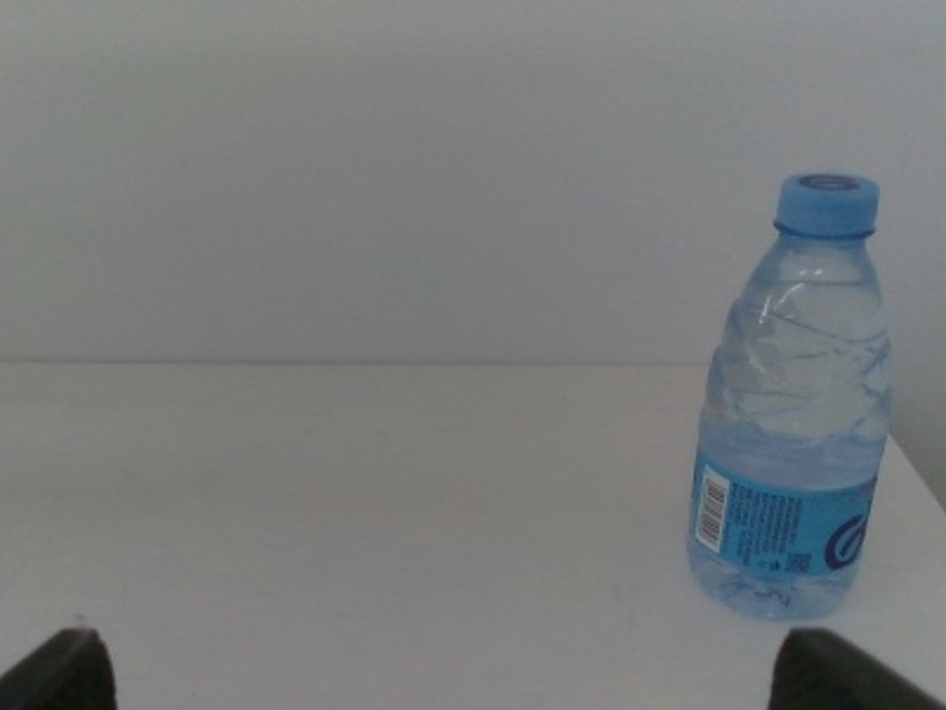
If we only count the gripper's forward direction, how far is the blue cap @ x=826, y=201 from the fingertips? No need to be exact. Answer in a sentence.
Depth-wise, along the approach, the blue cap @ x=826, y=201 lies in front of the fingers by 25 cm.
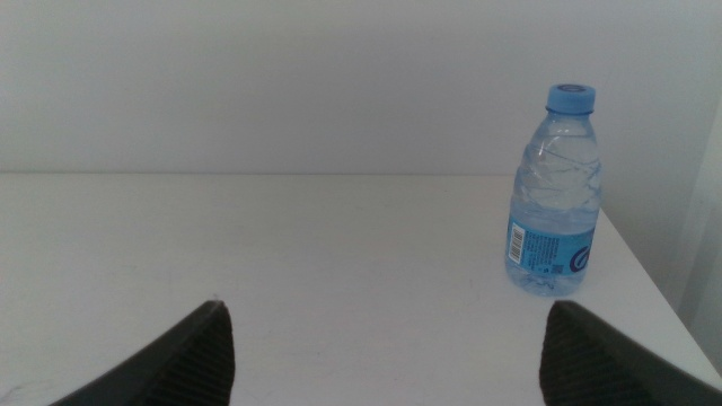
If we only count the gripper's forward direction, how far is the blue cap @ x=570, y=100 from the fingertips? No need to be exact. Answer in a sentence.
Depth-wise, along the approach, the blue cap @ x=570, y=100 lies in front of the fingers by 26 cm.
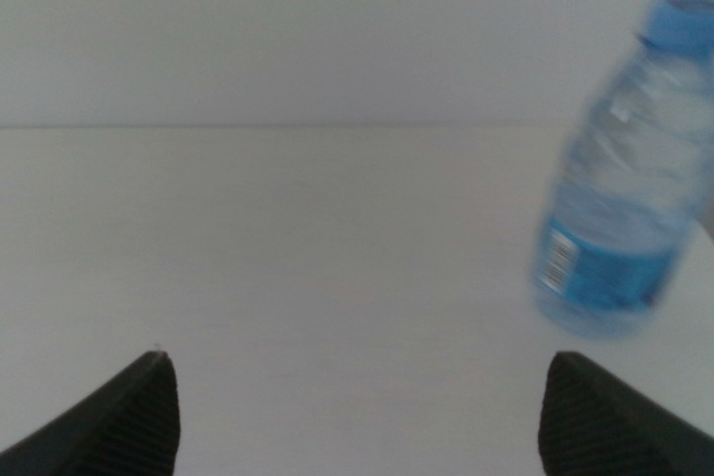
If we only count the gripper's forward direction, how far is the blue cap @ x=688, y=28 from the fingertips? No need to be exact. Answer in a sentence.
Depth-wise, along the approach, the blue cap @ x=688, y=28 lies in front of the fingers by 14 cm.
